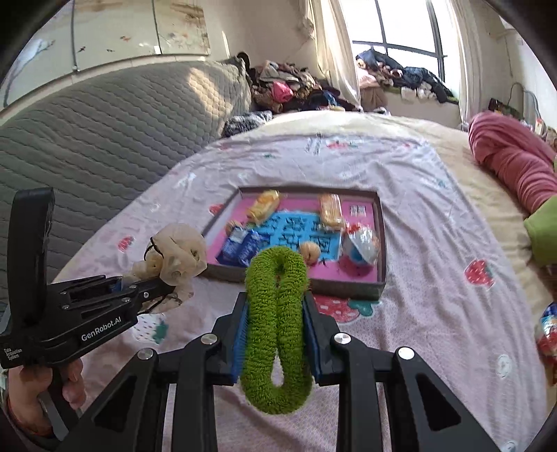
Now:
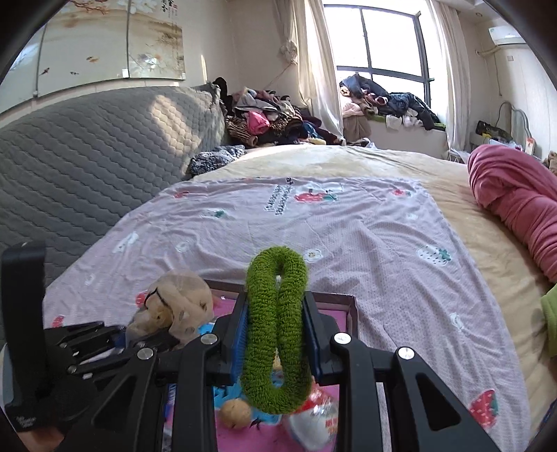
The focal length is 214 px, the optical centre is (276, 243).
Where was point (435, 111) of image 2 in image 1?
[448, 86]
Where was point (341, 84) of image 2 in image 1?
[357, 58]
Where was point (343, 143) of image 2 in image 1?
[361, 111]
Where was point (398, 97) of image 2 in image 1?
[413, 71]
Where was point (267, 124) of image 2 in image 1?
[291, 93]
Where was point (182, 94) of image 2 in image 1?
[211, 67]
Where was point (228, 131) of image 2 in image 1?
[254, 99]
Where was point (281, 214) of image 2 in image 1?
[317, 155]
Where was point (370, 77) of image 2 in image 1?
[385, 51]
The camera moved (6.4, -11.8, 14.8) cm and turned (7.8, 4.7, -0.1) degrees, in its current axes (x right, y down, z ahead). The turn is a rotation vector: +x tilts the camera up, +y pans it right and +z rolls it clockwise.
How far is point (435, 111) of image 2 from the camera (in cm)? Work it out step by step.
In image 1: (448, 86)
Lens distortion: too large to triangulate
Estimated depth ≈ 187.8 cm
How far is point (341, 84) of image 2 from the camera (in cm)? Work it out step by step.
In image 1: (357, 58)
Lens distortion: too large to triangulate
Estimated depth ≈ 201.9 cm
